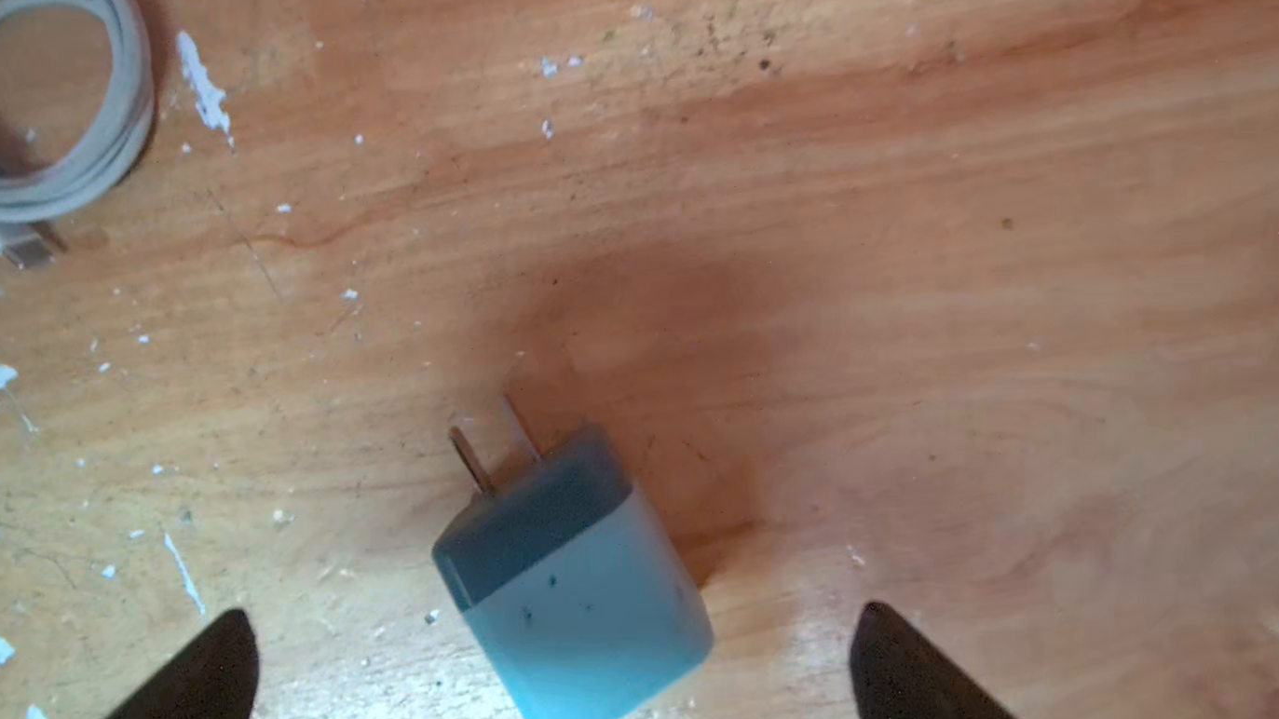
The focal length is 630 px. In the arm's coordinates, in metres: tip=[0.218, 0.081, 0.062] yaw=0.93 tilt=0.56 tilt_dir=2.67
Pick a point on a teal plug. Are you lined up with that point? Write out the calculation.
Teal plug: at (555, 560)
Going straight down, the gripper lands at: (575, 579)
Gap right in the picture ≈ -0.004 m
Gap up in the picture ≈ 0.003 m
Picture right, in the arm's axes = (cos(yaw), sin(yaw)) = (cos(0.93), sin(0.93)) = (0.598, 0.802)
Picture up, in the arm's axes = (-sin(yaw), cos(yaw)) = (-0.802, 0.598)
Move = gap right * picture right + gap up * picture up = -0.004 * (0.598, 0.802) + 0.003 * (-0.802, 0.598) = (-0.005, -0.001) m
New position = tip + move = (0.218, 0.081) + (-0.005, -0.001) = (0.213, 0.080) m
Length of the move = sqrt((-0.005)^2 + (-0.001)^2) = 0.005 m
Lined up (within 0.02 m)? 0.005 < 0.02, so yes
